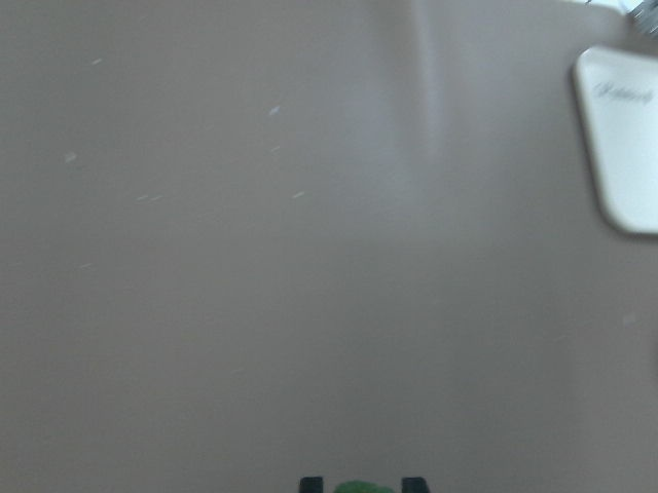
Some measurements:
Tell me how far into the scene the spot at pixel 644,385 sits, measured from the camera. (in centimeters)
It's 45.8 centimeters away.

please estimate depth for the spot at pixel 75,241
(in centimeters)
It's roughly 34.2 centimeters from the lens.

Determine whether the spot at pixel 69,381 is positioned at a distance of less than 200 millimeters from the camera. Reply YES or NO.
NO

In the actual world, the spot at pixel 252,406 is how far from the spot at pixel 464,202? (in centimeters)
approx 26.7 centimeters

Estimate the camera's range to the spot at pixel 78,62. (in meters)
Approximately 0.383 meters.

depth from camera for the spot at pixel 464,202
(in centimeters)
45.7 centimeters from the camera.

